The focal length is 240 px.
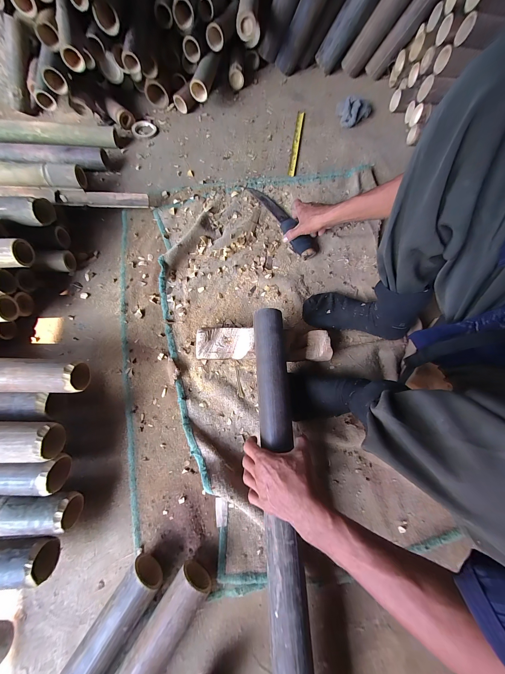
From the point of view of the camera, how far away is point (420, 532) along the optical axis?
46.1 cm

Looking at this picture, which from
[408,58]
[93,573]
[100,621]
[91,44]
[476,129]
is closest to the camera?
[476,129]

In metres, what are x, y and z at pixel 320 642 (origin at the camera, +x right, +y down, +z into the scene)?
(0.119, 0.536, 0.413)

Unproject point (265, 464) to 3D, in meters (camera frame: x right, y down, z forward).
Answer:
(0.021, 0.204, 0.375)

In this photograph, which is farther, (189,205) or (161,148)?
(161,148)

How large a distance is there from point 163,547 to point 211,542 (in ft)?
0.301

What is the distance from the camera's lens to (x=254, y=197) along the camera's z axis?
68.5cm

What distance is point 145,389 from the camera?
0.533 metres

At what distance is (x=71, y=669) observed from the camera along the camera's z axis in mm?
358

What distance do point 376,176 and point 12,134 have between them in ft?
3.590

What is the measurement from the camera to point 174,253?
1.961 feet

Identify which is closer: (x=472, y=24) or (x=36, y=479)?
(x=36, y=479)

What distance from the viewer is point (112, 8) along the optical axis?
570 millimetres

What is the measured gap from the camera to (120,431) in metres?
0.513

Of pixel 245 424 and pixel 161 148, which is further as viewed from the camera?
pixel 161 148

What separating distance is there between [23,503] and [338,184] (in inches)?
41.05

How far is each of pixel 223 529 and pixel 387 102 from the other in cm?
134.0

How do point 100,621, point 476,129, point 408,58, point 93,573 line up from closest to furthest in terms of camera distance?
point 476,129, point 100,621, point 93,573, point 408,58

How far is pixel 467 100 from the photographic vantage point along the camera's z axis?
208 millimetres

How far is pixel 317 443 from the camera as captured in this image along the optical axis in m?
0.516

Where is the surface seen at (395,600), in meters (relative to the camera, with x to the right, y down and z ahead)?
(0.150, 0.277, 0.247)

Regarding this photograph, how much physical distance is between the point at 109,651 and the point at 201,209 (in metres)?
0.909

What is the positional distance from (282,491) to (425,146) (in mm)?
463
